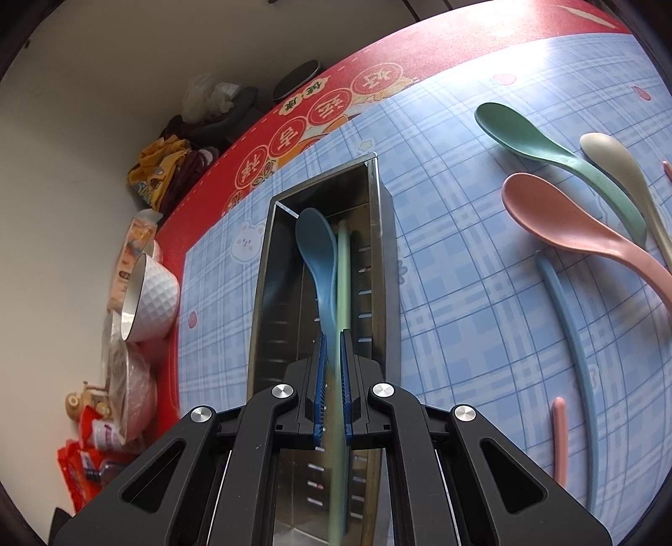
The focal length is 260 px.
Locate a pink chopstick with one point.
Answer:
(559, 437)

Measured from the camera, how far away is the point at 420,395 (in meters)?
0.13

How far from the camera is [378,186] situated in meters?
0.14

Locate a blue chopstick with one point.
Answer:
(573,339)

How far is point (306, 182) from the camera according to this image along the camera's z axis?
187 millimetres

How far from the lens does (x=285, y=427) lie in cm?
6.5

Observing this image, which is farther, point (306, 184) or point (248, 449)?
point (306, 184)

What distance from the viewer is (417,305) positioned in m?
0.15

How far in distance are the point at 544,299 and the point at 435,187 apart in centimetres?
10.5

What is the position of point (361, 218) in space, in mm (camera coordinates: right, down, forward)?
(23, -46, 191)

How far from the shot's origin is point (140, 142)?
2.534 ft

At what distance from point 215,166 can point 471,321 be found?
52.4cm

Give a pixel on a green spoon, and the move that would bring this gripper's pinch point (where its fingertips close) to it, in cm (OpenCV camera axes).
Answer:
(525, 135), offset (13.0, -13.4, -1.2)

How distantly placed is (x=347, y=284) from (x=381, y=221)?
0.181 feet

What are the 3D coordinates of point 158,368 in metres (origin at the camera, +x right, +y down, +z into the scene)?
(-0.298, 0.155, 0.359)

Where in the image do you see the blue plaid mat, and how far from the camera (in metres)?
(462, 294), 0.135 metres

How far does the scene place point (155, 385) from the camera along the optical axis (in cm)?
34.3

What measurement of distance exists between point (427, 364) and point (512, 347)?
5.0cm

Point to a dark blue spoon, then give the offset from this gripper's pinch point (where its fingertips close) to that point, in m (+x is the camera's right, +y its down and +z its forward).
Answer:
[315, 248], offset (-0.012, -0.059, 0.062)

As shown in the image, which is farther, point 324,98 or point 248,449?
point 324,98

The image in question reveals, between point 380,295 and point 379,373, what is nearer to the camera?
point 379,373

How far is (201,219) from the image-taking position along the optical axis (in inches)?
15.70

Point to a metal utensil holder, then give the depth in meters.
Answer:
(378,269), 0.127 meters
